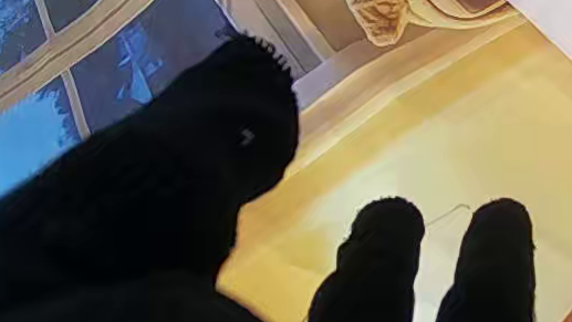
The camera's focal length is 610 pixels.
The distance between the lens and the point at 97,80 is 33.1 inches.
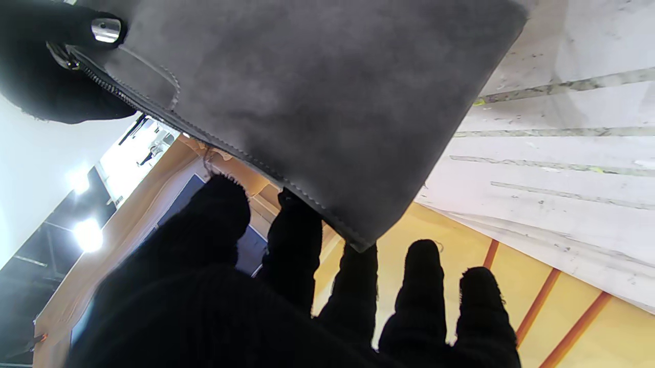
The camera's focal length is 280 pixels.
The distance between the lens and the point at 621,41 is 5.4 inches.
